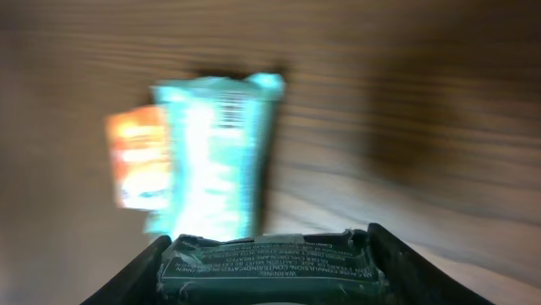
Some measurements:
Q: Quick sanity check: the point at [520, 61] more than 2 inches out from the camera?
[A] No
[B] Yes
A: B
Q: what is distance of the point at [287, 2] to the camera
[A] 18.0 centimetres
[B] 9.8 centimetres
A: A
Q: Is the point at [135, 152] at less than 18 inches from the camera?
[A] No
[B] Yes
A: B
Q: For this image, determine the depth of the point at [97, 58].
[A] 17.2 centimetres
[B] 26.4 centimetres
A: B
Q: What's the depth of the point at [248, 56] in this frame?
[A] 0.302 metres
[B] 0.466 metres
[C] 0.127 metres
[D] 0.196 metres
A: D
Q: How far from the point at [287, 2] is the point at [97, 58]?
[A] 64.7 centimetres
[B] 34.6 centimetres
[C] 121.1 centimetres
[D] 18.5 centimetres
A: D
